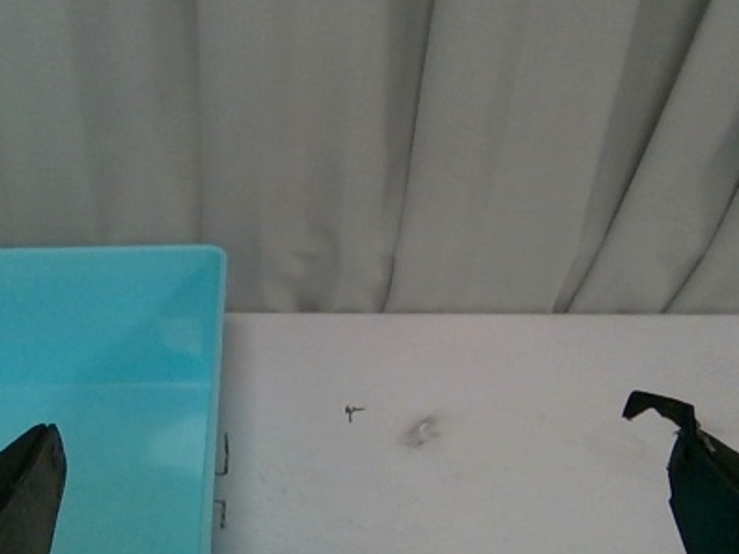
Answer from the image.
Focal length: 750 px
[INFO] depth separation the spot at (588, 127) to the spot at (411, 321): 9.0 centimetres
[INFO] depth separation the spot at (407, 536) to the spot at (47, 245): 8.3 centimetres
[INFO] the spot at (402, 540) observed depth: 40.3 centimetres
